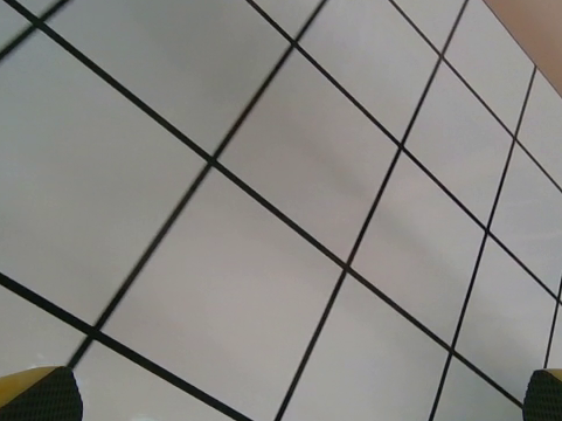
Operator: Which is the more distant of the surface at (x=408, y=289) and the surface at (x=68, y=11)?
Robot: surface at (x=408, y=289)
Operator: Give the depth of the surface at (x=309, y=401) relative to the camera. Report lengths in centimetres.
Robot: 24.0
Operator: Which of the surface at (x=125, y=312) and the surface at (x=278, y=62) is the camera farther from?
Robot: surface at (x=278, y=62)
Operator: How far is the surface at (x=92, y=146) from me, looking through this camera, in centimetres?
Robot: 21.4
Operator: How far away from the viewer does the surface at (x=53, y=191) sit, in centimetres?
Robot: 20.2
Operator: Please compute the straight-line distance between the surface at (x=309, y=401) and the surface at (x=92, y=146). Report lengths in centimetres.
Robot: 16.6
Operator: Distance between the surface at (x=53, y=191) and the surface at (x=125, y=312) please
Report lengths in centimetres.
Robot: 6.1
